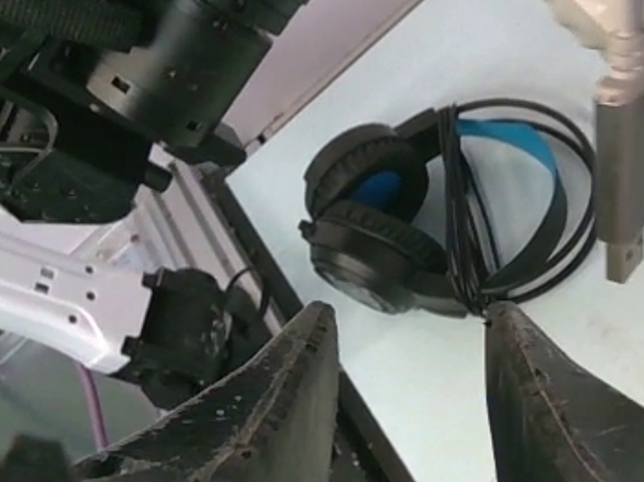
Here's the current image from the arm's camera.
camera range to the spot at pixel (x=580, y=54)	64 cm
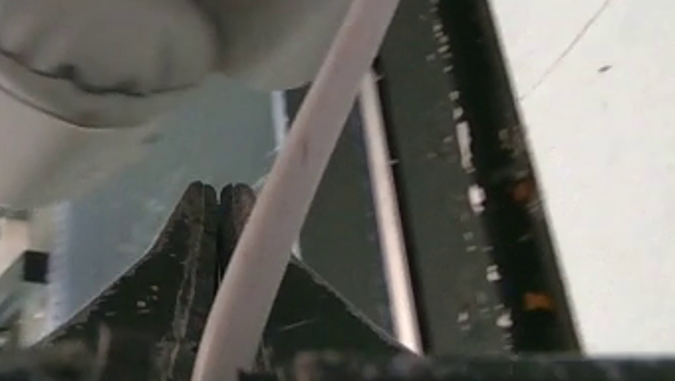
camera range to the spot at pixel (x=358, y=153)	41 cm
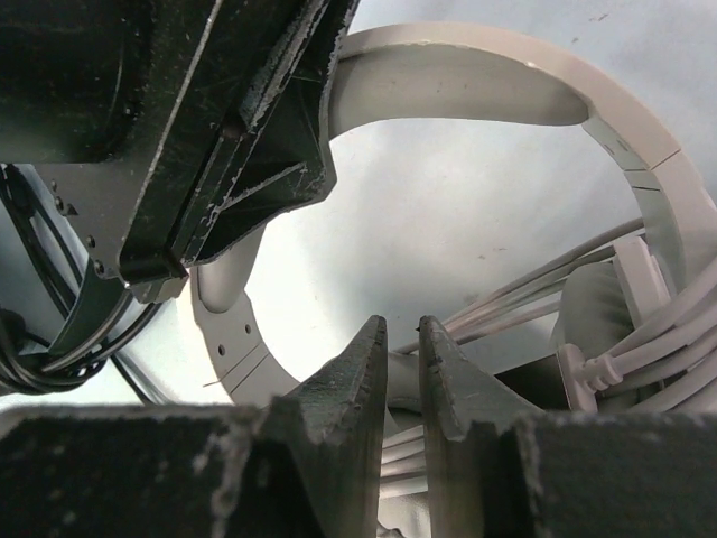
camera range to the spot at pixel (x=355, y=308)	25 cm
